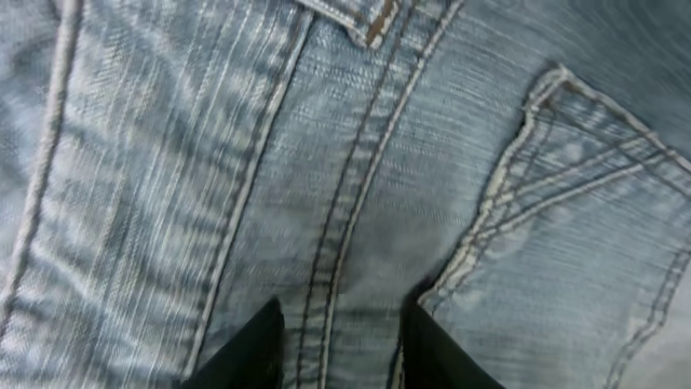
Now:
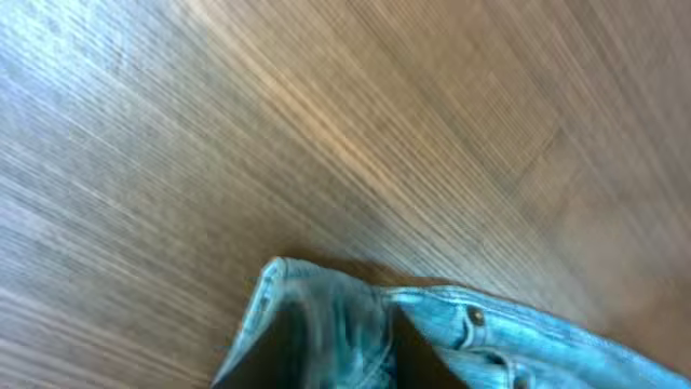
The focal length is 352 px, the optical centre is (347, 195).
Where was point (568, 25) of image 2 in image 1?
out of view
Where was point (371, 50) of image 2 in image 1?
out of view
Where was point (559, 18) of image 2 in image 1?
out of view
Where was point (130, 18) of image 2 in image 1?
out of view
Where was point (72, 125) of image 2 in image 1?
out of view
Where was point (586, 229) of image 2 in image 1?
out of view
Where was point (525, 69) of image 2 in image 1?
out of view
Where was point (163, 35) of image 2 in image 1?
out of view
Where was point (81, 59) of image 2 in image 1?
out of view
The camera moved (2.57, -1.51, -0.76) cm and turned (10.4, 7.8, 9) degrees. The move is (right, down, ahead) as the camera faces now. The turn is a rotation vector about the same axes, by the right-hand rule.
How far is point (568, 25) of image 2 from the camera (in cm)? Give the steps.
In image 1: out of view, so can't triangulate
Depth ~ 17.8 cm
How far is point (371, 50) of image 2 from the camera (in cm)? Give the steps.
In image 1: out of view, so can't triangulate
Depth ~ 13.5 cm
